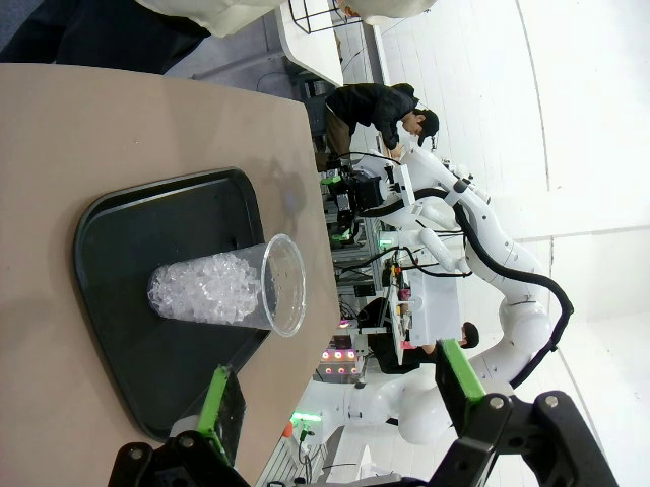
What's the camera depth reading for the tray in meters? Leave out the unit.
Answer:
0.338
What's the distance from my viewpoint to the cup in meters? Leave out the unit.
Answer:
0.295
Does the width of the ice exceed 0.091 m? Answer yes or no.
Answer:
No.
